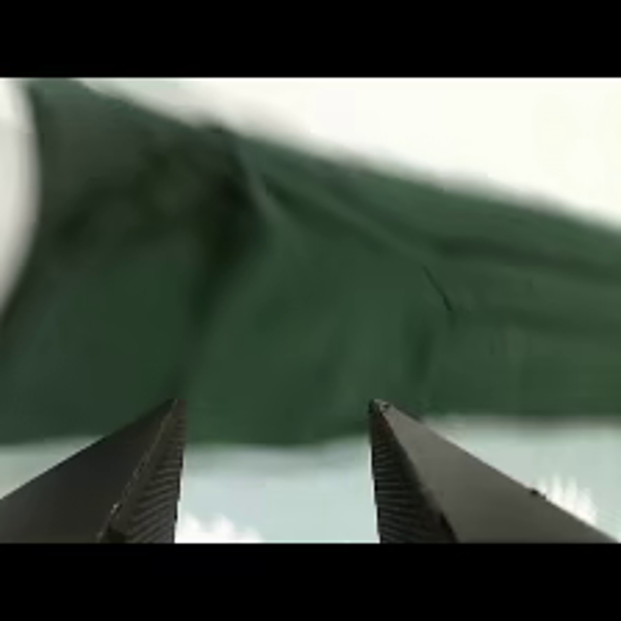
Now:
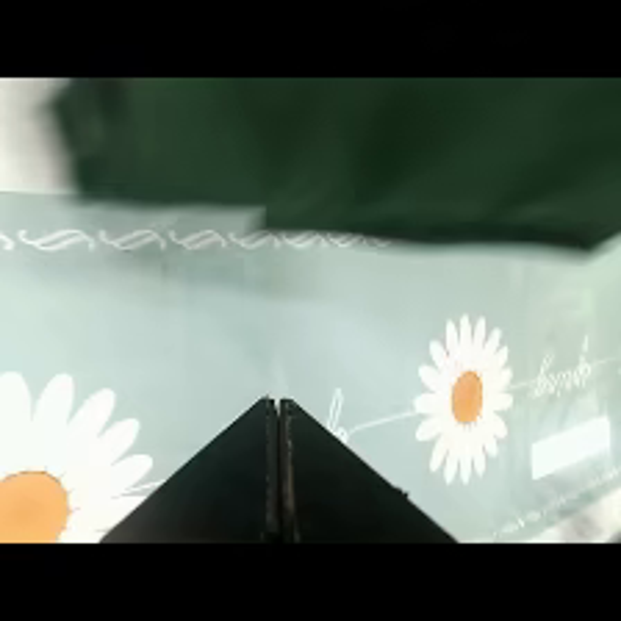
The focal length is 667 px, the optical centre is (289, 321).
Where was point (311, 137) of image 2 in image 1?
[446, 345]
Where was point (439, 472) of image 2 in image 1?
out of view
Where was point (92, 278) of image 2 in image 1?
[267, 460]
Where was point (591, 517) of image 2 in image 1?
out of view
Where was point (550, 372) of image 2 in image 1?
out of view
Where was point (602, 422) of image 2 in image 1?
out of view
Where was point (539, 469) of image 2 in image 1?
out of view
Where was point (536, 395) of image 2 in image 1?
out of view
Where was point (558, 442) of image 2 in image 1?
out of view
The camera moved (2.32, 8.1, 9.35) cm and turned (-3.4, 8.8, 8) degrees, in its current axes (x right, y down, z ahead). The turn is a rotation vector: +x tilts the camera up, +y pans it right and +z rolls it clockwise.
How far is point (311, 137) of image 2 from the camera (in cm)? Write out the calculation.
Same point in image 1: (446, 345)
Lens distortion: small
Corrected for the turn = (446, 345) rotated by (3.4, -8.8, -8) degrees = (340, 291)
Shift in y = 291 - 137 = 154 px
Pixels from centre = 291 - 321 = -30 px
Depth = (focal length * move down - pixels from centre * move ahead) / shift = (667 * 8.1 - (-30) * 9.35) / 154 = (5402.7 - (-280.5)) / 154 = 5683.2 / 154 = 36.9 cm
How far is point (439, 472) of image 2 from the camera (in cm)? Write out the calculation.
Same point in image 1: out of view, so can't triangulate
Depth ≈ 45.3 cm
